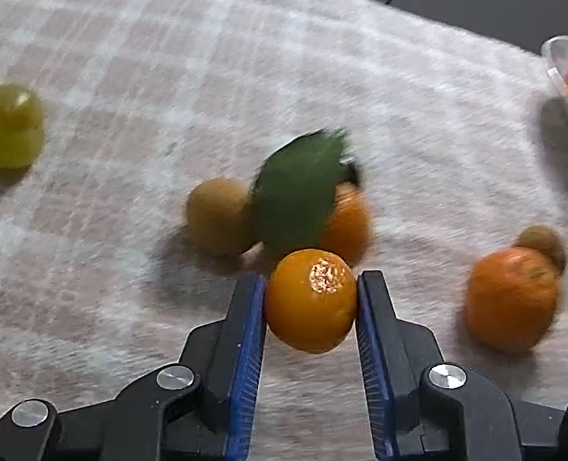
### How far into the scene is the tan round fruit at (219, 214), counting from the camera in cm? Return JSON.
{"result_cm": 16.1}

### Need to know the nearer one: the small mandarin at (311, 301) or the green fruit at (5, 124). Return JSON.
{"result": "small mandarin"}

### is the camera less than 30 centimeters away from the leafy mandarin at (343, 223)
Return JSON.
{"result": true}

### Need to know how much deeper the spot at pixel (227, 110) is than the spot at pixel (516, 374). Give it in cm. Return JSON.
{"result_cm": 5.5}

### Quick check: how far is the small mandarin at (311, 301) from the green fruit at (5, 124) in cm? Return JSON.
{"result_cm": 13.2}

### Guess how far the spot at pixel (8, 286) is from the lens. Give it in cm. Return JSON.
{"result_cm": 14.4}

